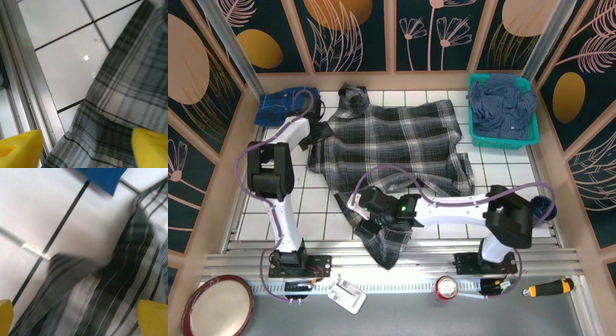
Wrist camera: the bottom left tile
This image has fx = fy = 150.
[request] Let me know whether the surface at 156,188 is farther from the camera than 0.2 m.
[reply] No.
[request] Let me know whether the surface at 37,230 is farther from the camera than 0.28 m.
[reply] No.
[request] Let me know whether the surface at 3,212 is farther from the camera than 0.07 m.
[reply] Yes.
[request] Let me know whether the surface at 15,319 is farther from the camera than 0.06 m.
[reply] Yes.
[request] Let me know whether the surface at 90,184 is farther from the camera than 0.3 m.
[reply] No.
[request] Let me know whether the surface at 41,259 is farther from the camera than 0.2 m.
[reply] No.
